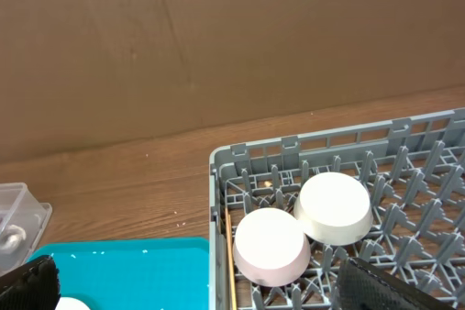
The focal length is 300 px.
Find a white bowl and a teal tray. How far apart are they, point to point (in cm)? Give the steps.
White bowl: at (271, 244), depth ≈ 42.4 cm
Teal tray: at (138, 279), depth ≈ 54.1 cm
Gap across the image ≈ 23.2 cm
Depth gap = 54.1 - 42.4 = 11.7 cm
Distance = sqrt(gap across the image^2 + depth gap^2) = sqrt(23.2^2 + 11.7^2) = 26.0 cm
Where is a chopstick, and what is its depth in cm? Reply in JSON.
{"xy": [228, 218], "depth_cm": 55.7}
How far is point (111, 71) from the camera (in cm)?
67.3
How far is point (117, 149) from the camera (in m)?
0.818
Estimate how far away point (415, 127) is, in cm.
52.5
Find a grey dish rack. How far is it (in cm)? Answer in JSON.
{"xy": [417, 157], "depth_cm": 54.9}
